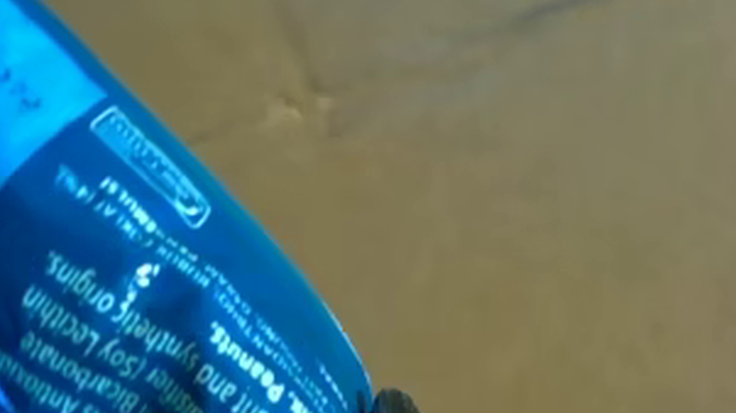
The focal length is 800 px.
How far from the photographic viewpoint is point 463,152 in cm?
21.2

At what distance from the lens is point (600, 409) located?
0.28 m

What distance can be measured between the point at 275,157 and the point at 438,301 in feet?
0.24

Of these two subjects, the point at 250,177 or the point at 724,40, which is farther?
the point at 250,177

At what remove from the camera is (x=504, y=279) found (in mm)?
245

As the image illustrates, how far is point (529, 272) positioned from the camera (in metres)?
0.24

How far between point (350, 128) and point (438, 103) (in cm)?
2.5

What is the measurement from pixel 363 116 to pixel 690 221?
9.4 centimetres

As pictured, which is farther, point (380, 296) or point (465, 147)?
point (380, 296)

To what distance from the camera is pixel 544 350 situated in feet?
0.87

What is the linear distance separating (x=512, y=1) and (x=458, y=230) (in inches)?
2.97

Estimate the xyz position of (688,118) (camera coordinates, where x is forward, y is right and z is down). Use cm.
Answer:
(19.7, 7.9, -2.2)

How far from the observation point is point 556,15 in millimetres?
181

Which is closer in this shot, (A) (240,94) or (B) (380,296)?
(A) (240,94)

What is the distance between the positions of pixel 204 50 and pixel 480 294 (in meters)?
0.11

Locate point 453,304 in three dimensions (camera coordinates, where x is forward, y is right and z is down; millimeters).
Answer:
(254, 27, 30)

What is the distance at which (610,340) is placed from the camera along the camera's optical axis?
25.8 cm

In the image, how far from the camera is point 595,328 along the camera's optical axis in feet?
0.84

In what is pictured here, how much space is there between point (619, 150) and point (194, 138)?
114mm

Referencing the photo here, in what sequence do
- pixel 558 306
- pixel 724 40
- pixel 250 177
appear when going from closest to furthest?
1. pixel 724 40
2. pixel 250 177
3. pixel 558 306

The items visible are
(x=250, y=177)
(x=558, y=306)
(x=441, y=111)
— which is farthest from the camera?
(x=558, y=306)

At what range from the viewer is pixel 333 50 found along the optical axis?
194mm

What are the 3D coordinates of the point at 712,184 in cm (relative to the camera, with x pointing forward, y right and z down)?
(21.1, 9.0, -0.6)
